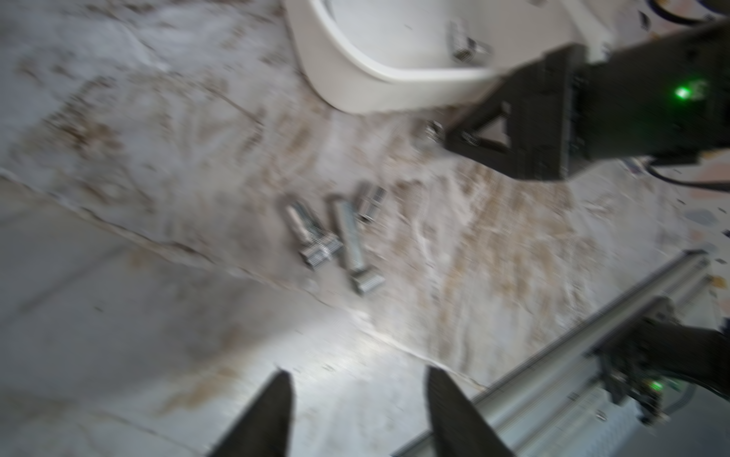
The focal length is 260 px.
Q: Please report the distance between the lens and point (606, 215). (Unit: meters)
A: 0.346 metres
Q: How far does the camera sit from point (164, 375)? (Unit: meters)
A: 0.143 metres
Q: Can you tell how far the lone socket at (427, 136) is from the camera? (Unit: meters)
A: 0.213 metres
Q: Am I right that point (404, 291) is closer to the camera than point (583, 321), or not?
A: Yep
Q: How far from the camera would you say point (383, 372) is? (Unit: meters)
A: 0.196 metres
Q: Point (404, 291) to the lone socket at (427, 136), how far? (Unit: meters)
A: 0.121 metres
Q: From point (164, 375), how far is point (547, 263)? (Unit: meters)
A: 0.352 metres
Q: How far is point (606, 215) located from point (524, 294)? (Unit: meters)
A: 0.198 metres
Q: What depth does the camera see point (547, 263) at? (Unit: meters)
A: 0.287 metres
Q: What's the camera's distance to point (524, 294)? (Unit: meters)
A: 0.267 metres
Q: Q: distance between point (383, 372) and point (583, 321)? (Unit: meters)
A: 0.273 metres
